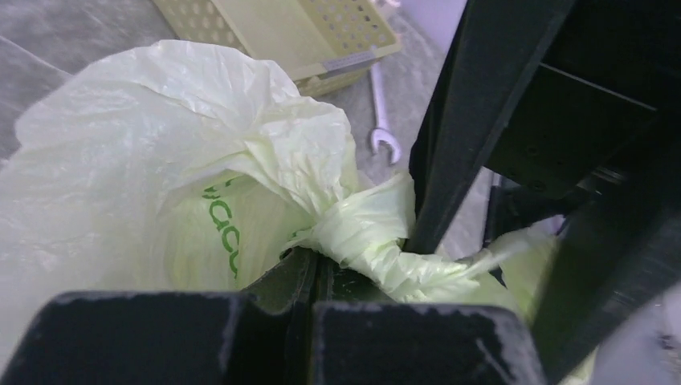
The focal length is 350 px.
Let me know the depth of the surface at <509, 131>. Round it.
roughly 5 inches

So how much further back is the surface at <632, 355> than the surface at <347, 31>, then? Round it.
roughly 6 inches

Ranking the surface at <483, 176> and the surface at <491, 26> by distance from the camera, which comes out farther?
the surface at <483, 176>

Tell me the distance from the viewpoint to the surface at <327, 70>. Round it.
roughly 12 inches

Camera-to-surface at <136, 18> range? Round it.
roughly 13 inches

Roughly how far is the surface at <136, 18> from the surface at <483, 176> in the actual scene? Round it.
roughly 20 inches

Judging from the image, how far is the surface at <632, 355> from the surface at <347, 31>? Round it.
roughly 28 inches

